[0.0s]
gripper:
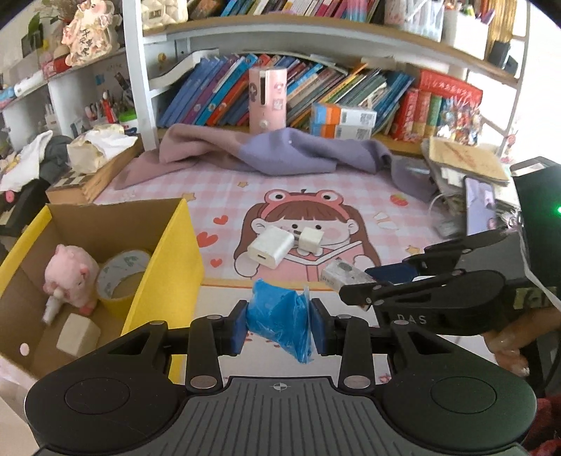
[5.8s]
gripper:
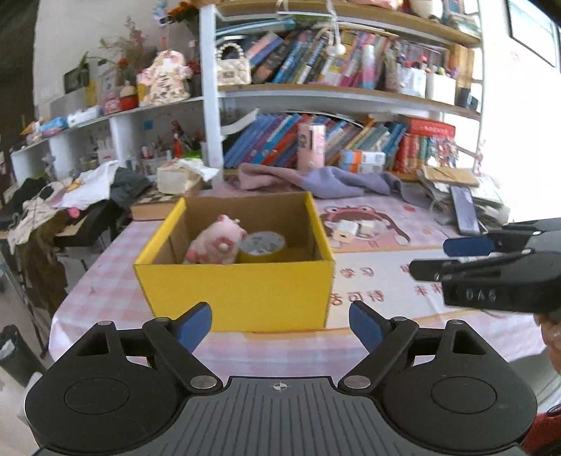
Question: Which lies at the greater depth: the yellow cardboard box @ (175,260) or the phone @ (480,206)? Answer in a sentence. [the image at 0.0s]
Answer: Checking the yellow cardboard box @ (175,260) against the phone @ (480,206), the farther from the camera turns out to be the phone.

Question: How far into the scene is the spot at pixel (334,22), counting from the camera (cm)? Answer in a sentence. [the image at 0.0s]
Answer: From where the picture was taken, the spot at pixel (334,22) is about 38.3cm away.

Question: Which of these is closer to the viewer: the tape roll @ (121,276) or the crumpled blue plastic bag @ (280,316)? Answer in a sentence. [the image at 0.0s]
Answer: Between the tape roll @ (121,276) and the crumpled blue plastic bag @ (280,316), the one that comes first in depth is the crumpled blue plastic bag.

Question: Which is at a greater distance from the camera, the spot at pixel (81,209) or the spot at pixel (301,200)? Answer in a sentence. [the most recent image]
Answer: When the spot at pixel (81,209) and the spot at pixel (301,200) are compared by camera distance, the farther is the spot at pixel (81,209).

